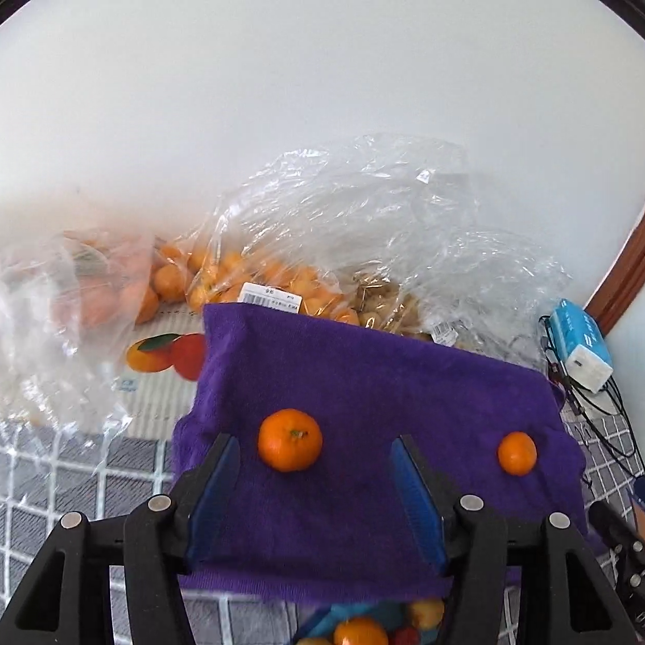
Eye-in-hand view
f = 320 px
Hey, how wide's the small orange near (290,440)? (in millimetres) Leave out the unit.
41
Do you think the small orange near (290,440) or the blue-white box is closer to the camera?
small orange
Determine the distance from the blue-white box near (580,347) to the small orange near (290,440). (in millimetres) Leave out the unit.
426
